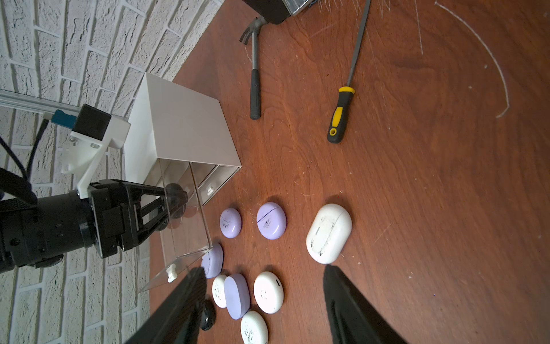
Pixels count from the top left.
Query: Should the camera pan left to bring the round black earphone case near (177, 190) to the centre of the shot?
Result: Yes
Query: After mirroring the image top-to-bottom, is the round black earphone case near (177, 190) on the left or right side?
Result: Left
